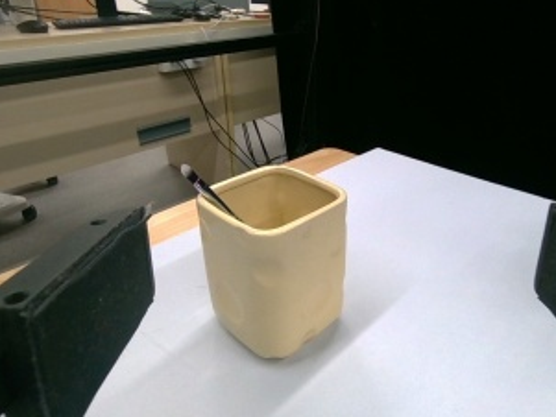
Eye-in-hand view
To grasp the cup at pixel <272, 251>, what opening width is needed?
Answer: Approximately 3.7 inches.
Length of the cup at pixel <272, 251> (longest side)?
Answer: My estimate is 5.4 inches.
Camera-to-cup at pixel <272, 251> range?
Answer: Depth: 9.1 inches.
